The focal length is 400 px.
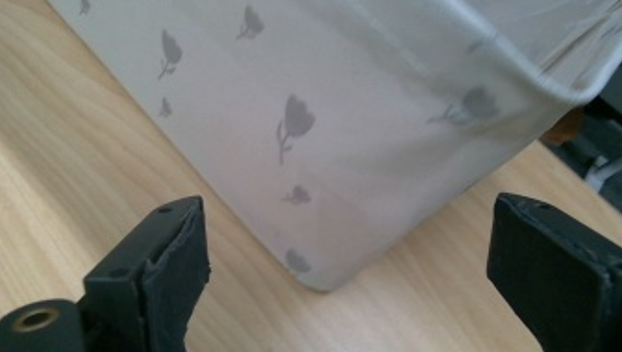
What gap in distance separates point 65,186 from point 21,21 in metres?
0.15

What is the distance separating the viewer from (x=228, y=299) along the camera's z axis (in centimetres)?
24.6

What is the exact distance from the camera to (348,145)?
17.3 cm

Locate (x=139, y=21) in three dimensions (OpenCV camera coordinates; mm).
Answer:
(-100, -90, 238)

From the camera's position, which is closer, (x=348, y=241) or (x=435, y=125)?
(x=435, y=125)

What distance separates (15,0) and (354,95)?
313 mm

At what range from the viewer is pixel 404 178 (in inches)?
6.51

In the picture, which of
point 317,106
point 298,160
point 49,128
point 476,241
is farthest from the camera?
point 476,241

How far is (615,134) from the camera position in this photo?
196.9cm

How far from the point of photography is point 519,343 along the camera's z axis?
0.29 metres

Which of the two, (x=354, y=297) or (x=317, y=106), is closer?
(x=317, y=106)

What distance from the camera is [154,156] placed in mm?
282

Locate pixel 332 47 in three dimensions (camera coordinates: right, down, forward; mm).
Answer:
(8, -49, 154)

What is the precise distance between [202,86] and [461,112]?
14.6cm

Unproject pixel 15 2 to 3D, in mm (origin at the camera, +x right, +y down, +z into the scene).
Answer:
(-229, -134, 318)

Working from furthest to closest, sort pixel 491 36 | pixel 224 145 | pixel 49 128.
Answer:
pixel 49 128 → pixel 224 145 → pixel 491 36

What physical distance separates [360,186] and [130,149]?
17.8 centimetres

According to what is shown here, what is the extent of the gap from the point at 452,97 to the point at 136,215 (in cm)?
20.6

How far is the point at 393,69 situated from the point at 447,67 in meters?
0.02

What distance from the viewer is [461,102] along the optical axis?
0.434 feet

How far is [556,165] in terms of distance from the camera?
42.1 centimetres

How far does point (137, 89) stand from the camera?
0.28 metres
